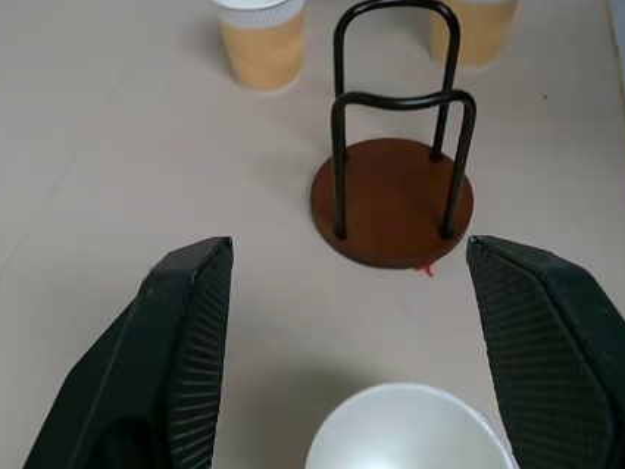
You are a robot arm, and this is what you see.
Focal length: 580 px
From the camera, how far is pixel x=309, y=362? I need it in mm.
about 316 millimetres
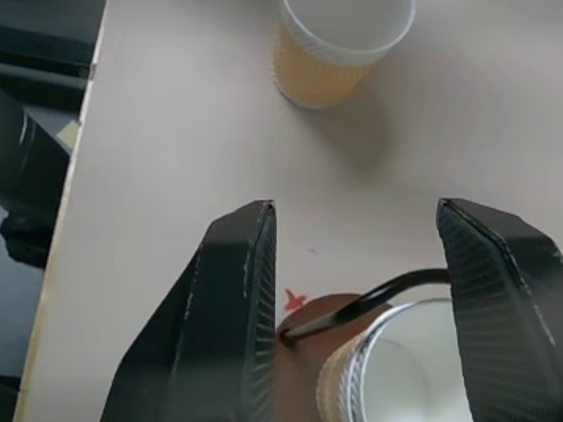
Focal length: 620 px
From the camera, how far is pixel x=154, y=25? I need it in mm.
about 370 millimetres
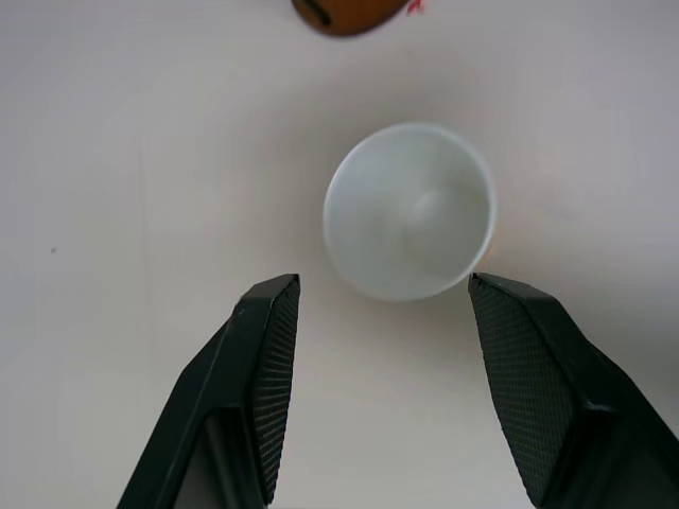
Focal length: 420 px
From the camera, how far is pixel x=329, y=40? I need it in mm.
about 277 millimetres
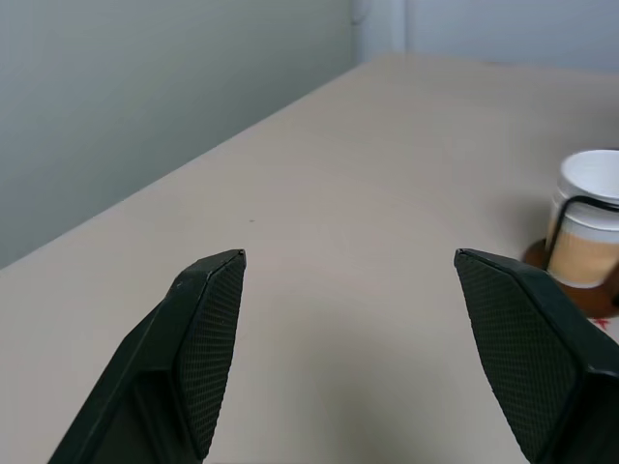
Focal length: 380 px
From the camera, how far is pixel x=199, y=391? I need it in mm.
about 68 millimetres
